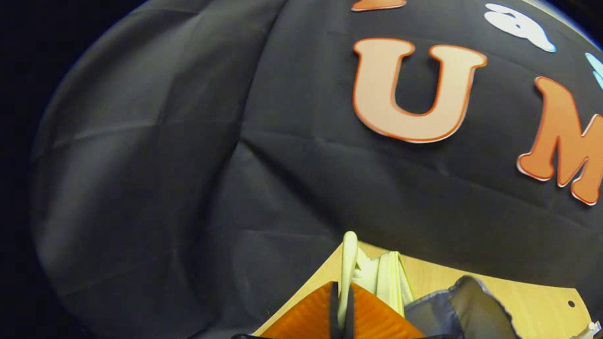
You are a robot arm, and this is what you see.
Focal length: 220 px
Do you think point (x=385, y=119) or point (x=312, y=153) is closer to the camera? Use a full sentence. Looking at point (x=385, y=119) and point (x=312, y=153), what sits nearer the lens is point (x=385, y=119).
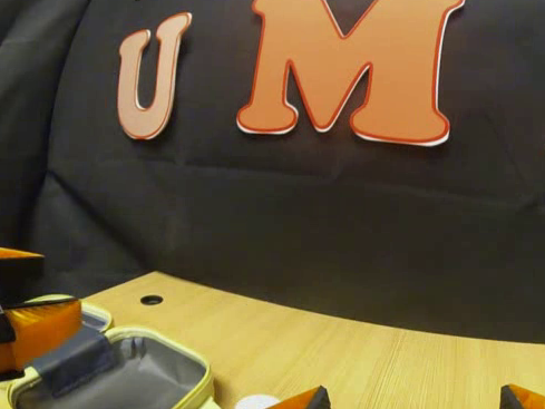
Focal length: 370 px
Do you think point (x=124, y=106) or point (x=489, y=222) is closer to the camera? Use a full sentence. Looking at point (x=124, y=106) and point (x=489, y=222), what sits nearer the lens is point (x=489, y=222).
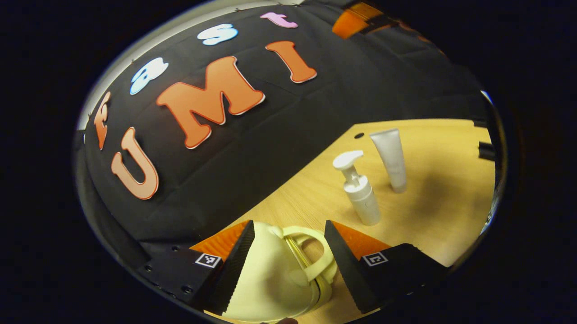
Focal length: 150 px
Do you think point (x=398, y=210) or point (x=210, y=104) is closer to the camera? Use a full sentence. Looking at point (x=398, y=210) and point (x=210, y=104), what sits nearer the lens is point (x=398, y=210).
